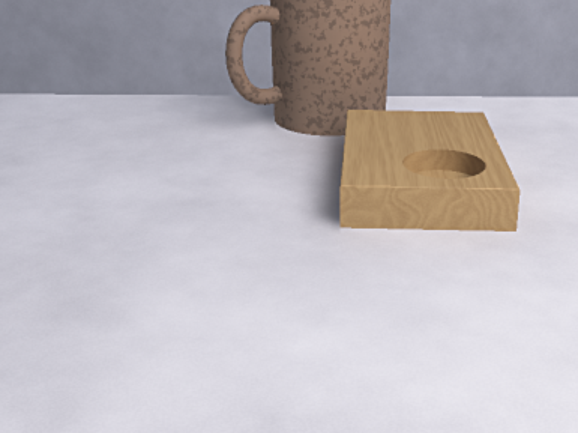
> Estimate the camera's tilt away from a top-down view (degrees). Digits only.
66
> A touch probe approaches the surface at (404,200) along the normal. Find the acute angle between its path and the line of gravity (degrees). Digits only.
90
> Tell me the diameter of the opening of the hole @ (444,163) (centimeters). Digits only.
4.0
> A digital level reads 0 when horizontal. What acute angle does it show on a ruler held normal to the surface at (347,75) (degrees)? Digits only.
1
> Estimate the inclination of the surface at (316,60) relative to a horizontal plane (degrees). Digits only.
89
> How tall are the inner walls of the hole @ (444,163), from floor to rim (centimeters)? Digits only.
1.1
